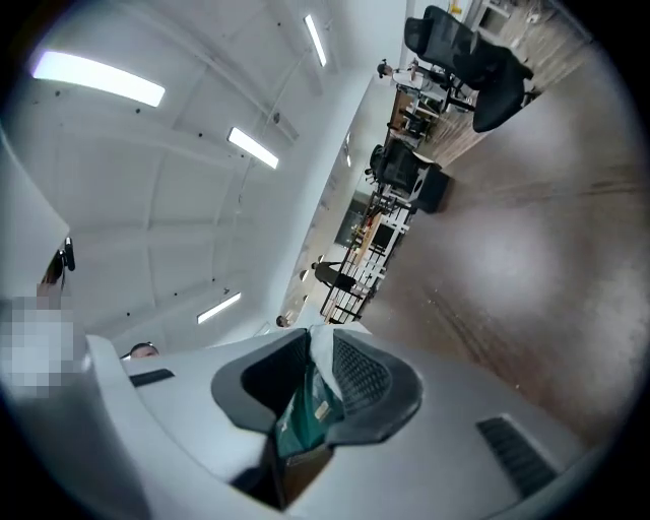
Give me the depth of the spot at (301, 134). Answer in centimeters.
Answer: 337.9
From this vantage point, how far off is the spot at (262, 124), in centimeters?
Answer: 242.3
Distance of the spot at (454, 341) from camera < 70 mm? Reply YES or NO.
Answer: NO
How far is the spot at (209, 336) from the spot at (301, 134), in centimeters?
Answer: 587.3
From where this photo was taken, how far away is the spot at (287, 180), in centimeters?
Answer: 376.5
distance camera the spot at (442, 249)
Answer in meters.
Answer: 0.280
